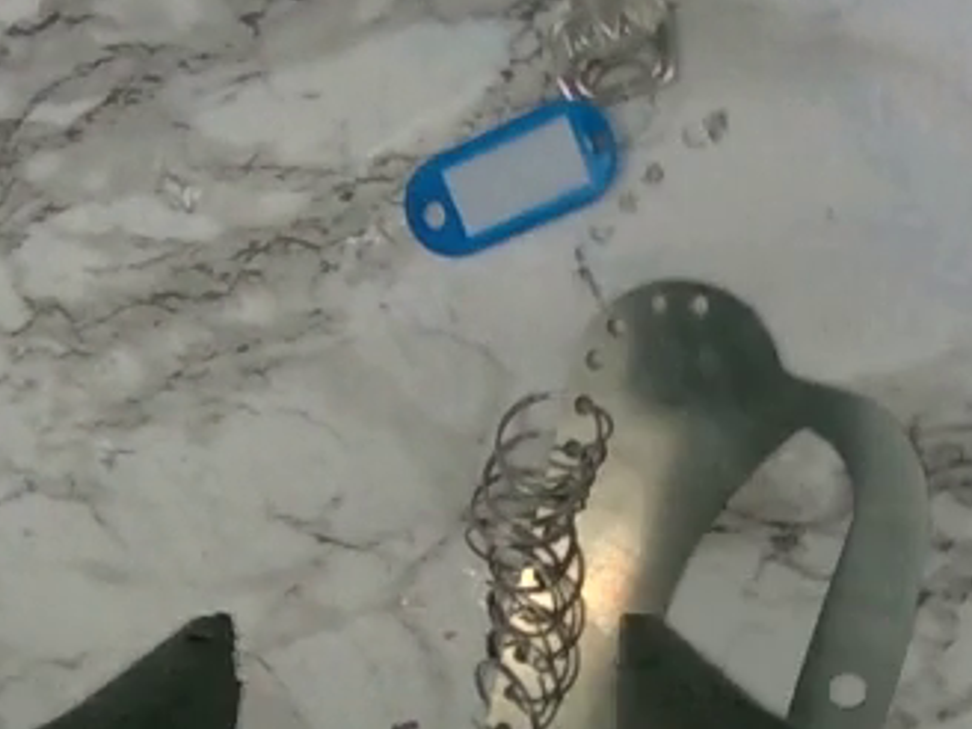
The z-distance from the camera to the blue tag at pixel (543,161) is 242 millimeters.
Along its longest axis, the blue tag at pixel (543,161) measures 49 millimeters.
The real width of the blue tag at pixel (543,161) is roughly 21 millimeters.
